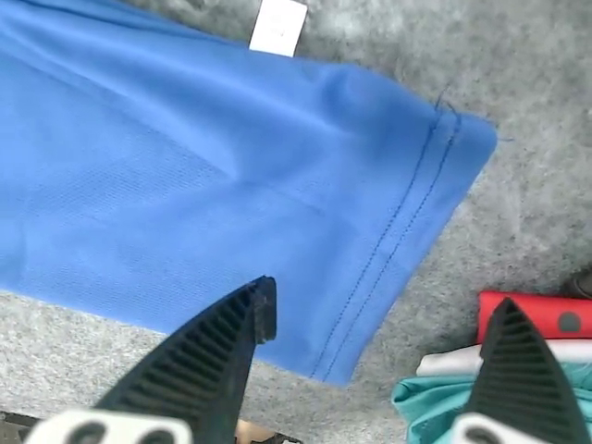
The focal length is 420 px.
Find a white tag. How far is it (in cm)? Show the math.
Location: (277, 26)
Edges: (256, 20), (300, 33)
Size in pixels = sqrt((300 - 256)^2 + (33 - 20)^2) = 46 px
Actual size ≈ 1.5 cm
Depth = focal length * actual size / size in pixels = 420 * 1.5 / 46 = 13.7 cm
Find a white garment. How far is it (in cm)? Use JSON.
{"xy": [452, 362], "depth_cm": 19.6}
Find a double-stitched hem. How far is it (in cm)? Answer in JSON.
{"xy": [397, 231], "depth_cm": 17.9}
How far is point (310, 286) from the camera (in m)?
0.196
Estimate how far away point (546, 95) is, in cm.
14.8
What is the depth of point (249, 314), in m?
0.111
